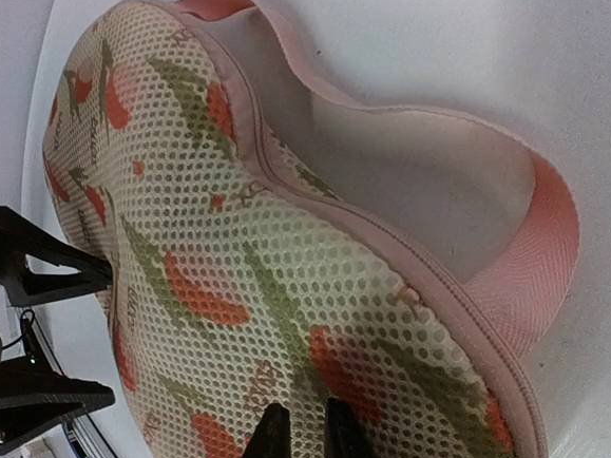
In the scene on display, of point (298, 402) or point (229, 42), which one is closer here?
point (298, 402)

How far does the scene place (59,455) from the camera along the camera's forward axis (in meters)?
0.539

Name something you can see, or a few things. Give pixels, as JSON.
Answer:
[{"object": "raised mesh panel", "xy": [240, 277]}]

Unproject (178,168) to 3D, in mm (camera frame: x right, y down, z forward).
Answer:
(-39, -19, 107)

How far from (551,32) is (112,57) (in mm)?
164

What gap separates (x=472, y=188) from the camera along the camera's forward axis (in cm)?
10.6

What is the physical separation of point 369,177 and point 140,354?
10.9 centimetres

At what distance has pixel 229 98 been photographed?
10.2 cm

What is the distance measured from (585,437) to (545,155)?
3.80 inches

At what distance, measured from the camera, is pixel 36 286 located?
0.584 ft

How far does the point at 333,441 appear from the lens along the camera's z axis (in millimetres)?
73

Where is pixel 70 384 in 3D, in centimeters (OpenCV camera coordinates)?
(-9.8, 6.5, 12.0)

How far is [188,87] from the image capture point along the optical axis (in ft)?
0.349

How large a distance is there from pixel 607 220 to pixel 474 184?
1.76 inches

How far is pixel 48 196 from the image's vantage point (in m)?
0.360

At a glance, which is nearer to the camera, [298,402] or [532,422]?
[532,422]

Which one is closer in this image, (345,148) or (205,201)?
(205,201)

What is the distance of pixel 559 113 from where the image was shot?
0.087 metres
